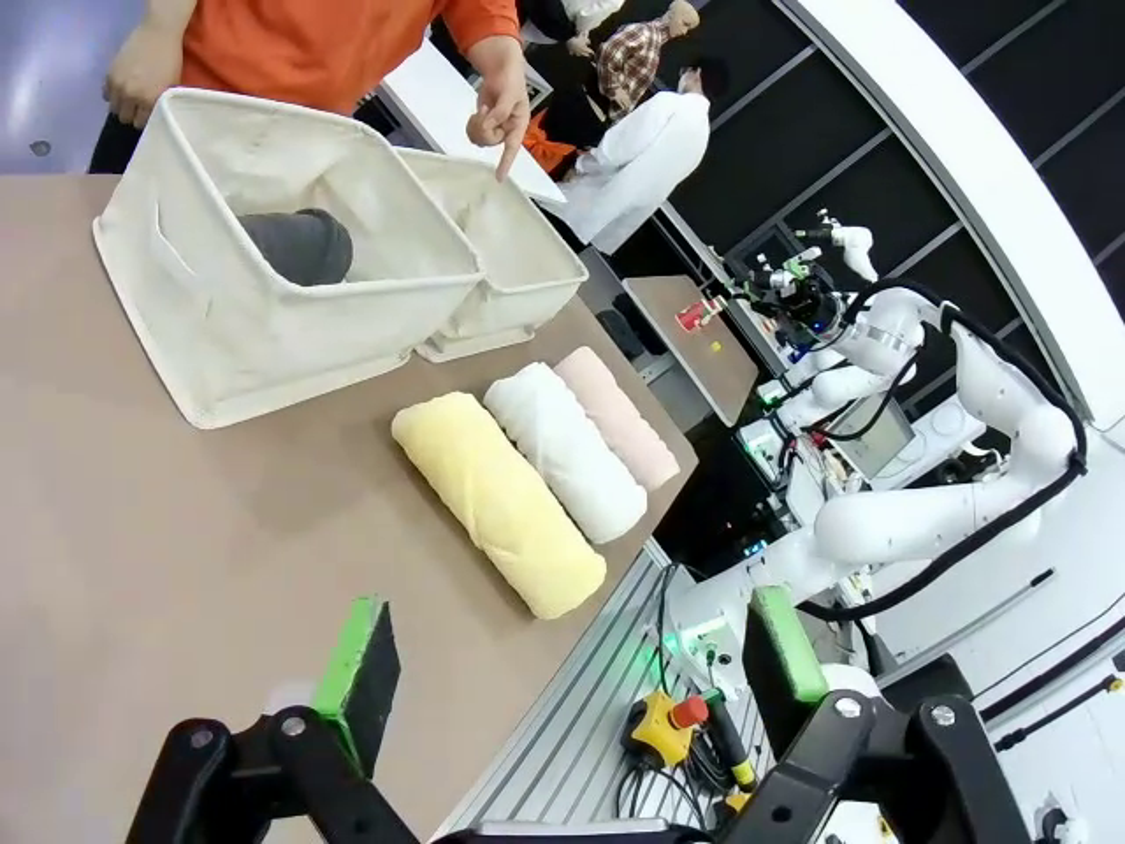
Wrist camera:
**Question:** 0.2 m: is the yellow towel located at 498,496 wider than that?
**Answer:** No.

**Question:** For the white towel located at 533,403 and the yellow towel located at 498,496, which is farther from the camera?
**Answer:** The white towel.

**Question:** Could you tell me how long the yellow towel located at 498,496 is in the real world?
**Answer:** 0.214 m.

